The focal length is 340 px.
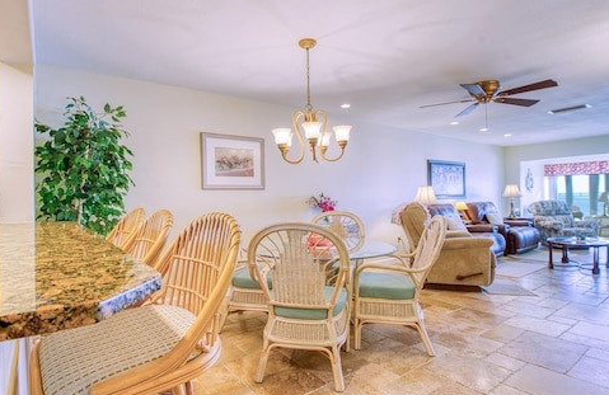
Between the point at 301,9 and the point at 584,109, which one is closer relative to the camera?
the point at 301,9

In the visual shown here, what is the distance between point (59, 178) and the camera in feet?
8.25

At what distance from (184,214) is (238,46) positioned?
5.97ft

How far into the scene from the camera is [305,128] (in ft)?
8.90

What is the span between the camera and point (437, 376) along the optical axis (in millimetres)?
2135

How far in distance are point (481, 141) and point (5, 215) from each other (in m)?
8.43

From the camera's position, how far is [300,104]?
450 centimetres

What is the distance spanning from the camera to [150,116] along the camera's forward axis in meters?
3.35

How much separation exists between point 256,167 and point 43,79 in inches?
89.2

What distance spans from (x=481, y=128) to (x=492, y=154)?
2.50 meters

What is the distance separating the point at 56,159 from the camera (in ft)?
8.09

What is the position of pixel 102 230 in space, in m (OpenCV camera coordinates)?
(-1.70, 0.28, 2.71)

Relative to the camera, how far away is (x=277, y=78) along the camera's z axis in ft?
11.2

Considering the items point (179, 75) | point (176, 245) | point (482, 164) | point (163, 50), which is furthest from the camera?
point (482, 164)

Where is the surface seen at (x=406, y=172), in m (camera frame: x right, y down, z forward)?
(1.80, -0.46, 6.26)

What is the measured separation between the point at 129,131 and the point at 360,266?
99.4 inches

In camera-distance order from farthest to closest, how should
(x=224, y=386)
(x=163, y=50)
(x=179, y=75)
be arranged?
1. (x=179, y=75)
2. (x=163, y=50)
3. (x=224, y=386)

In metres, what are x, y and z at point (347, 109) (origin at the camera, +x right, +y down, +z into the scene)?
(0.59, -1.25, 4.87)

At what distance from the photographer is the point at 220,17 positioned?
2208 mm

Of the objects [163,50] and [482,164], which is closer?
[163,50]

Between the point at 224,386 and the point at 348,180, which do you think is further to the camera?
the point at 348,180

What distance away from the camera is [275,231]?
1847 mm

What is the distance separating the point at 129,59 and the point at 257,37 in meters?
1.17
